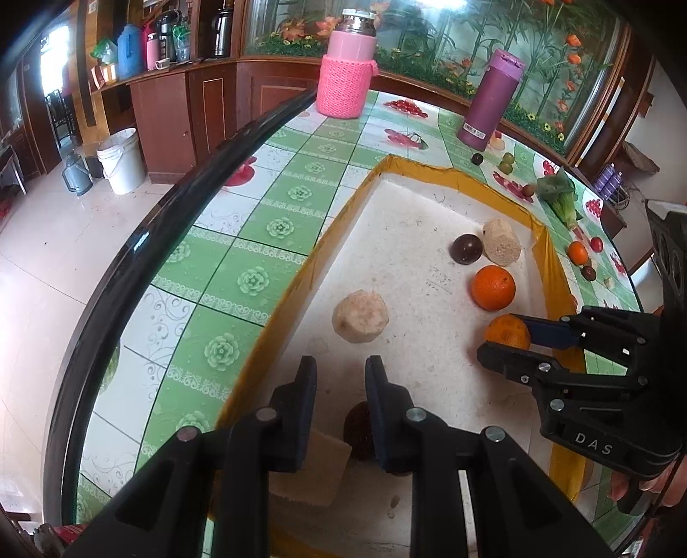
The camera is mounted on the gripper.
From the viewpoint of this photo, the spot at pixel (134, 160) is 107.5 centimetres away.
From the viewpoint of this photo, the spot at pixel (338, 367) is 14.2 centimetres away.
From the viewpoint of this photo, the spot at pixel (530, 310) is 19.4 centimetres away.
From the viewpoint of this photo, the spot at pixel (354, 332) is 14.4 centimetres away.
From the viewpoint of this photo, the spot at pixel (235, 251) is 17.4 centimetres away.
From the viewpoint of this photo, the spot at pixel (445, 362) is 15.5 centimetres away.
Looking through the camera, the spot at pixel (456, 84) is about 82.3 centimetres away.
